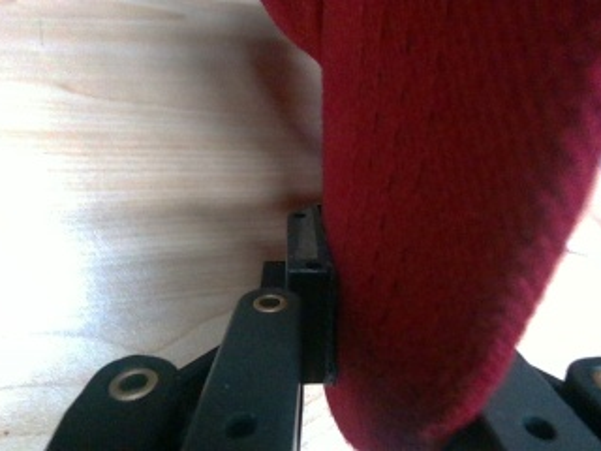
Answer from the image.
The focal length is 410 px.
Where along the depth axis is the spot at (284, 177), counting from the camera (mm)? Reply in plain English.
I'd estimate 171 millimeters.
Tell me: the spot at (138, 70) or the spot at (339, 258), which is nearer the camera? Reply in plain English.
That would be the spot at (339, 258).
How far back from the lens is the spot at (350, 403) (mm)? Reply in plain English.
Approximately 87 millimeters.
Please report the distance between the lens and the spot at (6, 226). Give it in mm. Reply in plain English.
Its depth is about 125 millimeters.
Depth estimate for the spot at (102, 186), please. Give it in mm. Reply in plain English.
The depth is 142 millimeters.
In this image, is the spot at (44, 391) over 57 millimeters away from the camera? True or false?
true
